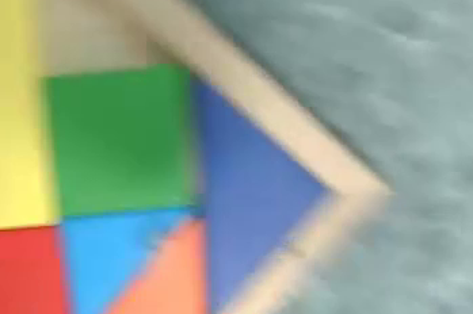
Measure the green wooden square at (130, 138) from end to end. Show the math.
True span ≈ 3.6 cm
Endpoints: (53, 146), (192, 133)
Apparent span = √((192 - 53)² + (146 - 133)²) = 140 px
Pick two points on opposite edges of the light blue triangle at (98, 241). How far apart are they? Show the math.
True span ≈ 2.3 cm
Endpoints: (71, 218), (137, 275)
Apparent span = √((137 - 71)² + (275 - 218)²) = 87 px
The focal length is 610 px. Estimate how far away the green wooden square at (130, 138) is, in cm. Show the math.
Depth = focal length · true span / apparent span = 610 · 3.6 / 140 = 15.7 cm
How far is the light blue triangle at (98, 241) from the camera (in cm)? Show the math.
Depth = focal length · true span / apparent span = 610 · 2.3 / 87 = 16.1 cm
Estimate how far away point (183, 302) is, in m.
0.169
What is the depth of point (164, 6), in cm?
14.9
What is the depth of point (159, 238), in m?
0.165
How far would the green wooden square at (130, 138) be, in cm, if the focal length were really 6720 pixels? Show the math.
Depth = focal length · true span / apparent span = 6720 · 3.6 / 140 = 172.8 cm
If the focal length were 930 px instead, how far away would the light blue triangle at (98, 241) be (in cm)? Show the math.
Depth = focal length · true span / apparent span = 930 · 2.3 / 87 = 24.6 cm
